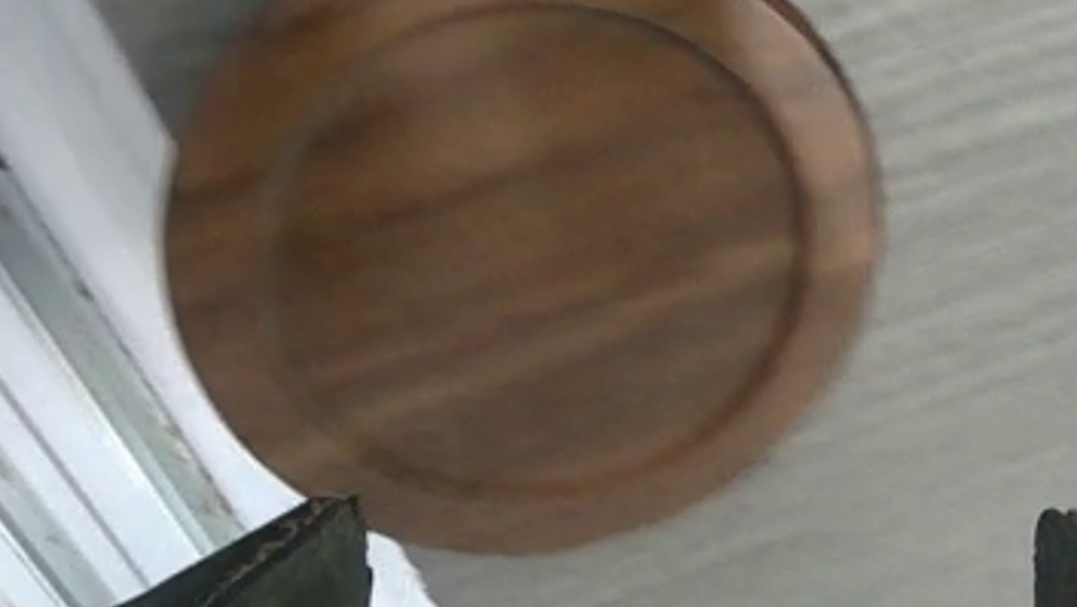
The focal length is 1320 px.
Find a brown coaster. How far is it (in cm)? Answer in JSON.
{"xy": [526, 218], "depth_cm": 16.4}
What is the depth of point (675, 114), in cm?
16.1
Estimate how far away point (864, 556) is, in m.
0.214
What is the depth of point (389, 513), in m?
0.183
